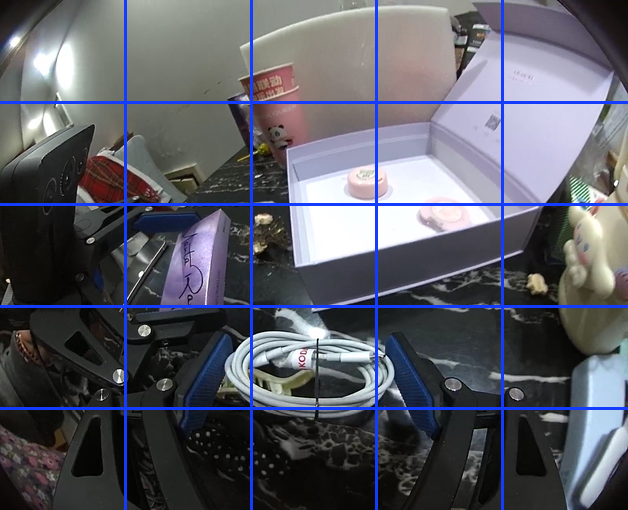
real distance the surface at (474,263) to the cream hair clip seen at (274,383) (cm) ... 19
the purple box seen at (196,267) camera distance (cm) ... 15
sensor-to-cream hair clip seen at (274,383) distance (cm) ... 15
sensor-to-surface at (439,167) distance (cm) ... 29
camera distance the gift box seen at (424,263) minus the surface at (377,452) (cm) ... 5
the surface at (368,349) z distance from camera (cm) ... 11
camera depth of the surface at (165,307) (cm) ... 14
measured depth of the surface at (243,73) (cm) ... 52
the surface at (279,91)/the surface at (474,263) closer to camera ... surface at (474,263)
